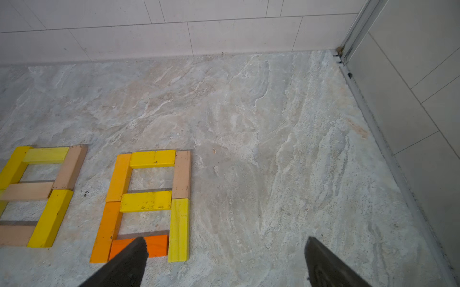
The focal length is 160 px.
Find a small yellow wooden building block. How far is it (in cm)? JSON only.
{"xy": [142, 201], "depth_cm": 29.1}
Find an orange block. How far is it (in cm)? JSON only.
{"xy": [111, 220], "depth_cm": 27.9}
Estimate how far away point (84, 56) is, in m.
0.476
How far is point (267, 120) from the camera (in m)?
0.376
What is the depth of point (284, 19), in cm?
44.0
